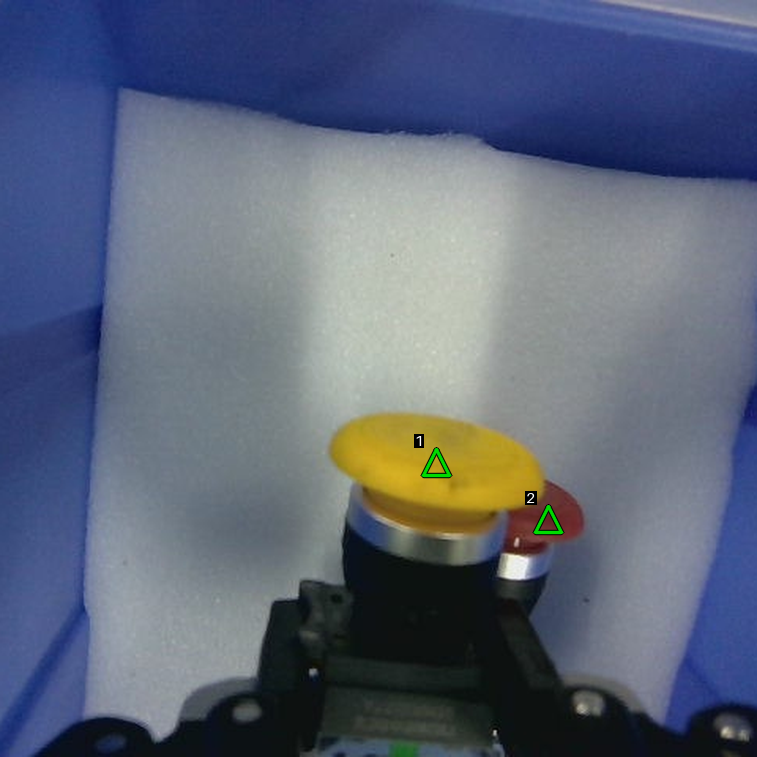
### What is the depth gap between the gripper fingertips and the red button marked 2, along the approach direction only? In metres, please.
0.018

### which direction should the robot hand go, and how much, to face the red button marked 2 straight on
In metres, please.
right by 0.038, up by 0.022

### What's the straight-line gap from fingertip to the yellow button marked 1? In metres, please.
0.044

